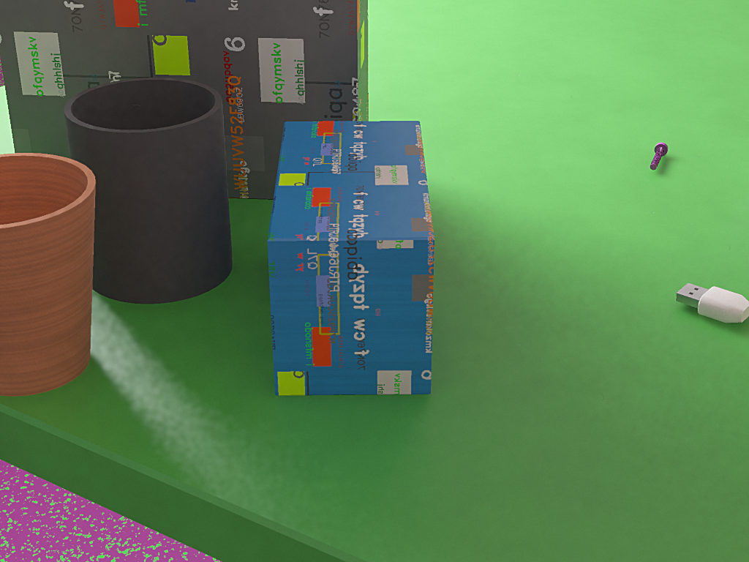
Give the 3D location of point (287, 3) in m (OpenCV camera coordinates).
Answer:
(-0.043, -0.138, 0.615)

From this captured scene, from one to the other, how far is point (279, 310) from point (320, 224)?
37 millimetres

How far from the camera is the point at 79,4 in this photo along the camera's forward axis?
0.624 m

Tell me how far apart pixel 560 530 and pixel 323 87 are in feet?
0.956

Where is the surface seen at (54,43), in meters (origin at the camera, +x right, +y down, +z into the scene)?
(-0.164, -0.122, 0.635)

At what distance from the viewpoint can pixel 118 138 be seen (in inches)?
20.85

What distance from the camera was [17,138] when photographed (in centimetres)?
66.3

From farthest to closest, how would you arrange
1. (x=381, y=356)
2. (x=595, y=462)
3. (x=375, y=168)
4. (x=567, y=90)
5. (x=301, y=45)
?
(x=567, y=90)
(x=301, y=45)
(x=375, y=168)
(x=381, y=356)
(x=595, y=462)

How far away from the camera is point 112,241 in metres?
0.556

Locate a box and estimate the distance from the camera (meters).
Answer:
[351,260], 0.472 meters

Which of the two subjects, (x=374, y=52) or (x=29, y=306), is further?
(x=374, y=52)

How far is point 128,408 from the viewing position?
494mm

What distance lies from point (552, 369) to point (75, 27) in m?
0.303

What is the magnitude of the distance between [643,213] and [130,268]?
0.270m

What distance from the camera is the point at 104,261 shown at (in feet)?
1.850

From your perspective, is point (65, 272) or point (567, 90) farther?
point (567, 90)

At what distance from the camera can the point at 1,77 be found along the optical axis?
8.757 ft

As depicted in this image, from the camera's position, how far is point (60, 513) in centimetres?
138.3

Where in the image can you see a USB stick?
(715, 303)
